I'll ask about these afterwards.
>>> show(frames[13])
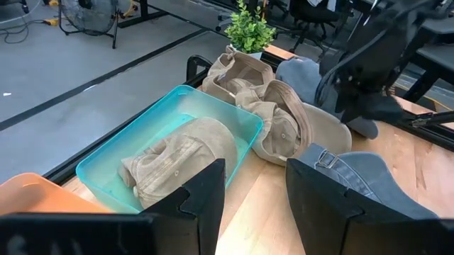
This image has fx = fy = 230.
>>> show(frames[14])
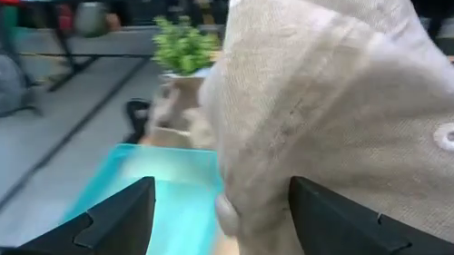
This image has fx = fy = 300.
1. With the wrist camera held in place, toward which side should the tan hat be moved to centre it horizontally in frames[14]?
Left.
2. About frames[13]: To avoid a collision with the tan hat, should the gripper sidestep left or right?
Right.
